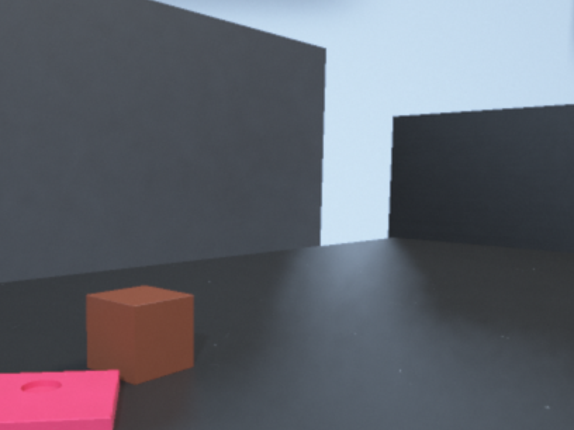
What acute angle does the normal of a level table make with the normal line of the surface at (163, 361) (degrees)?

90°

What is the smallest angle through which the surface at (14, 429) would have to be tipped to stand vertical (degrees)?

0°

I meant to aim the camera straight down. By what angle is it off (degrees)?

87°

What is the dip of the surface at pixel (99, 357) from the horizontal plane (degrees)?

90°

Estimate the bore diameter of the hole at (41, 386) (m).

0.02 m

